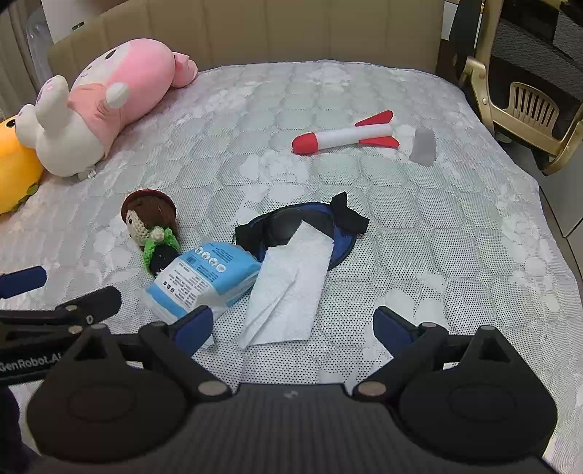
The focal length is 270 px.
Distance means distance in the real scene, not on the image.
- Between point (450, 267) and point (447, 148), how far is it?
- roughly 25.1 centimeters
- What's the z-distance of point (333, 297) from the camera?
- roughly 27.9 centimeters
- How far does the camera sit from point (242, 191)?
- roughly 36.9 centimeters
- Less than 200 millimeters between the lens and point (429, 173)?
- no
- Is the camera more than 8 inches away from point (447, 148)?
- yes
